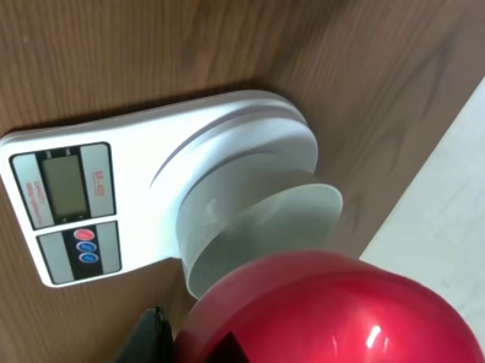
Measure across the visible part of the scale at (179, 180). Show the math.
Physical size: about 18.8 cm
Edge pixels: (21, 229), (313, 176)
Size in pixels = sqrt((313 - 21)^2 + (229 - 176)^2) = 297 px
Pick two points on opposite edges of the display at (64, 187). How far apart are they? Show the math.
Physical size: about 2.0 cm
Edge pixels: (49, 190), (83, 184)
Size in pixels = sqrt((83 - 49)^2 + (190 - 184)^2) = 35 px
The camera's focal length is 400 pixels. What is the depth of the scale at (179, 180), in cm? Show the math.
Depth = focal length * physical size / size in pixels = 400 * 18.8 / 297 = 25.3 cm
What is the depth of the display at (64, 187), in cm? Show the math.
Depth = focal length * physical size / size in pixels = 400 * 2.0 / 35 = 22.9 cm
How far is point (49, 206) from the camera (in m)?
0.250
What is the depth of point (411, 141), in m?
0.440
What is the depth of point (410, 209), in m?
0.540
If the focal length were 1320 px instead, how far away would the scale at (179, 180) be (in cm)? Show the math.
Depth = focal length * physical size / size in pixels = 1320 * 18.8 / 297 = 83.6 cm
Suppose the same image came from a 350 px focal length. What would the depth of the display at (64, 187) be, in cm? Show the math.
Depth = focal length * physical size / size in pixels = 350 * 2.0 / 35 = 20.0 cm
